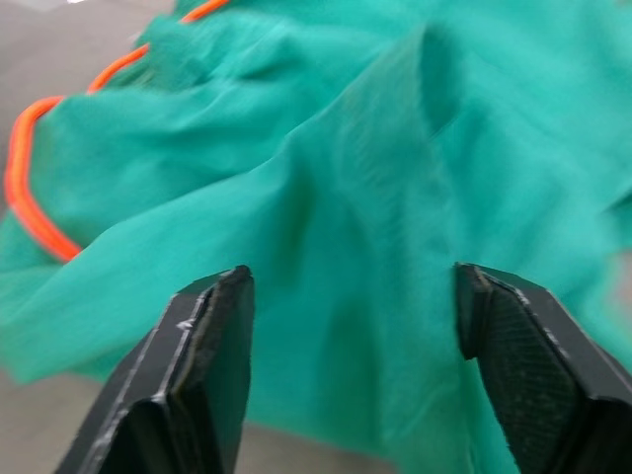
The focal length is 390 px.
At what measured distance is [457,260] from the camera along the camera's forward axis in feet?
0.365

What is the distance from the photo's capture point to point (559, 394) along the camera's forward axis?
0.062m

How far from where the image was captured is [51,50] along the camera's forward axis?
0.956ft

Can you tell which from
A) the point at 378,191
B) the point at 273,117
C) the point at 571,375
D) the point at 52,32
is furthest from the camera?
the point at 52,32

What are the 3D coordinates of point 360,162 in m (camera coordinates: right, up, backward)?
(0.014, 0.022, -0.113)

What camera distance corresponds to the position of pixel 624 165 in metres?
0.144

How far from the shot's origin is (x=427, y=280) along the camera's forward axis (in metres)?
0.095

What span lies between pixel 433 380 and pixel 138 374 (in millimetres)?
65

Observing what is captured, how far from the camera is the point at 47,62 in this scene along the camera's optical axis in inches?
11.09

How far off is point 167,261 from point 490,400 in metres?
0.096

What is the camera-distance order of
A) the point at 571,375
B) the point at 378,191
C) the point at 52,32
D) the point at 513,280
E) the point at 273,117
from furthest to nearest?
the point at 52,32
the point at 273,117
the point at 378,191
the point at 513,280
the point at 571,375

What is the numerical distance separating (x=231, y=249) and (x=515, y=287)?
80 millimetres

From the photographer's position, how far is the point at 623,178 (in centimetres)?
13.9

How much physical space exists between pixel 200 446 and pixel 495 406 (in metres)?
0.059

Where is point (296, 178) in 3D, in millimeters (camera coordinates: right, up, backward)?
(-6, 19, -126)

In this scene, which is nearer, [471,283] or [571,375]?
[571,375]

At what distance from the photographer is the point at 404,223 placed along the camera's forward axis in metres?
0.102

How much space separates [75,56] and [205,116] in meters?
0.192

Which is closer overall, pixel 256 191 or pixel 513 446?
pixel 513 446

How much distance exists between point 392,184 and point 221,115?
0.292 feet

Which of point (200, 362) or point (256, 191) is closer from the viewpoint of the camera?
point (200, 362)

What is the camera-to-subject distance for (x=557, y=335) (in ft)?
0.216

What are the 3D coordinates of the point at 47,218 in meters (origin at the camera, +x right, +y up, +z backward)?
(-0.105, 0.007, -0.151)
